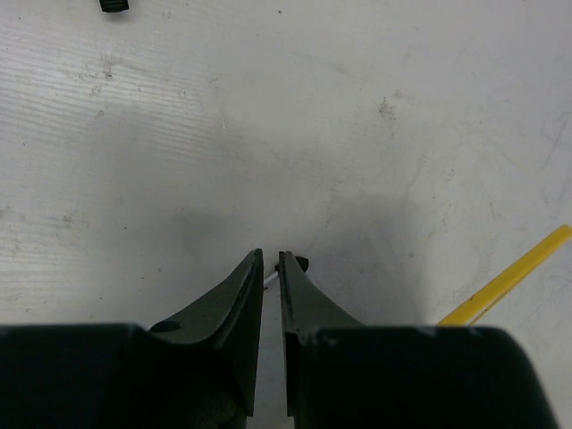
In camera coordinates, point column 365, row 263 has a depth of 29.8 cm.
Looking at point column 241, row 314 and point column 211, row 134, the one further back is point column 211, row 134.
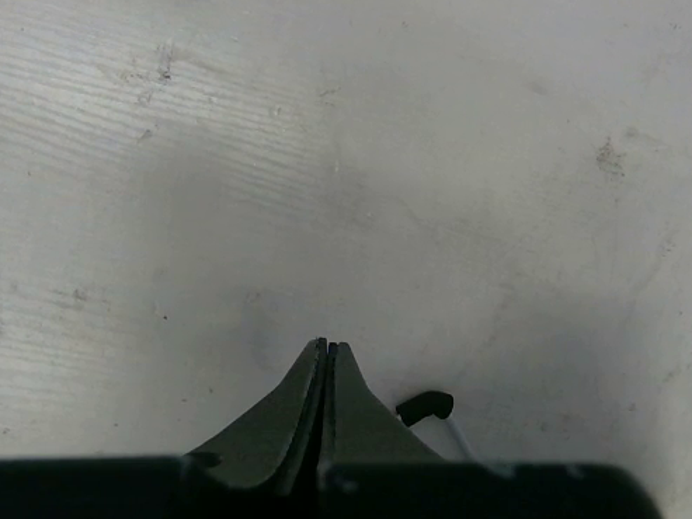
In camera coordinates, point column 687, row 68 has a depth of 25.7 cm.
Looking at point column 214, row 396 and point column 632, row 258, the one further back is point column 632, row 258.
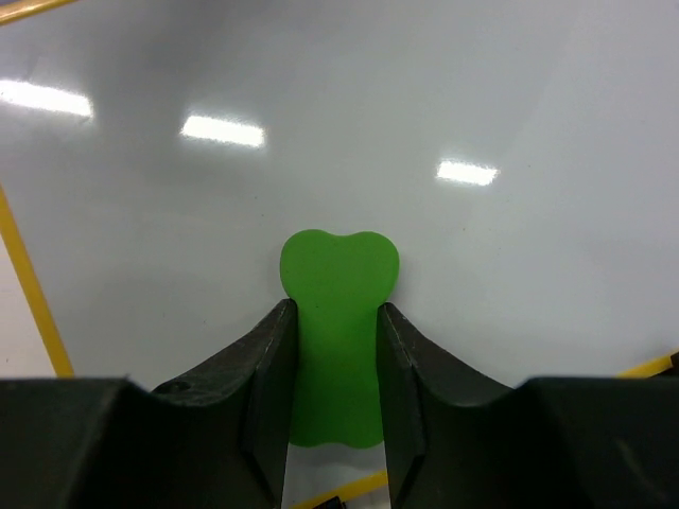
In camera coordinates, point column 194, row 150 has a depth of 15.2 cm.
